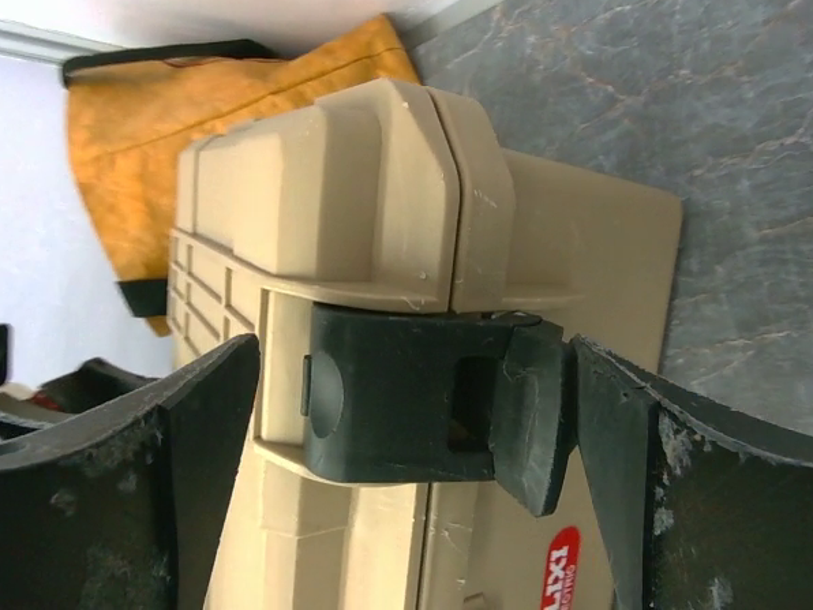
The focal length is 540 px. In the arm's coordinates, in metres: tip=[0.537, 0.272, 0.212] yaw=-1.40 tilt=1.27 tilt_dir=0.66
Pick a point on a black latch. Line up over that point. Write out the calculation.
Black latch: at (405, 393)
Spot straight below the gripper: (407, 347)
Gap right in the picture ≈ -0.003 m
Gap up in the picture ≈ -0.014 m
Picture right, in the arm's axes = (cos(yaw), sin(yaw)) = (cos(-1.40), sin(-1.40)) = (0.170, -0.985)
Picture up, in the arm's axes = (-sin(yaw), cos(yaw)) = (0.985, 0.170)
Move = gap right × picture right + gap up × picture up = -0.003 × (0.170, -0.985) + (-0.014) × (0.985, 0.170) = (-0.014, 0.001) m
New position = tip + move = (0.537, 0.272) + (-0.014, 0.001) = (0.523, 0.273) m
Distance to move = √((-0.014)² + 0.001²) = 0.014 m
Lined up before moving (within 0.02 m)? 0.014 < 0.02, so yes
